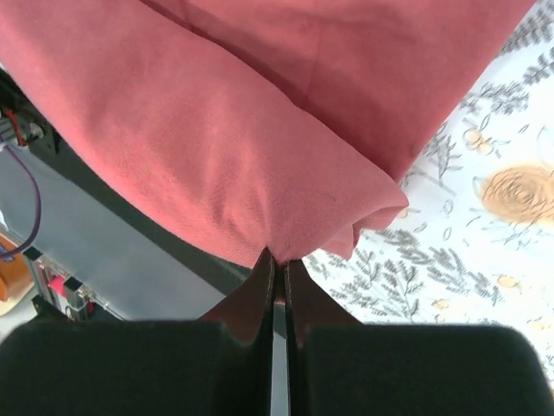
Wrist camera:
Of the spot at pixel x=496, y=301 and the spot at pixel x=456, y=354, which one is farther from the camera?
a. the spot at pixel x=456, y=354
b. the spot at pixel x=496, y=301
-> b. the spot at pixel x=496, y=301
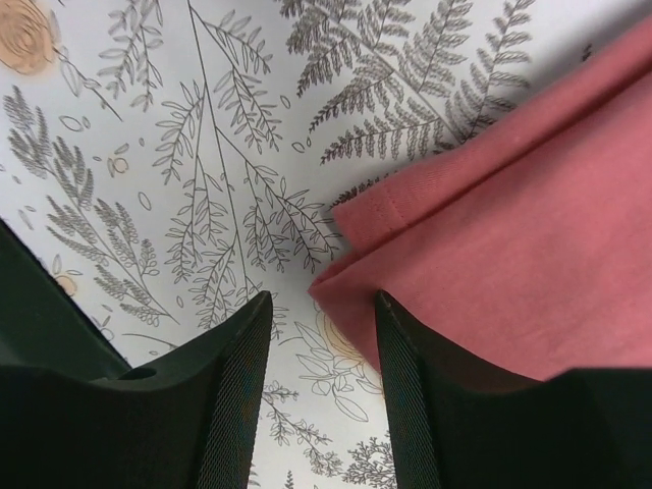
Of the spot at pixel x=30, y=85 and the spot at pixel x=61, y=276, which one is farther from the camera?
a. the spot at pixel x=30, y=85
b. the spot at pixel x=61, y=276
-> b. the spot at pixel x=61, y=276
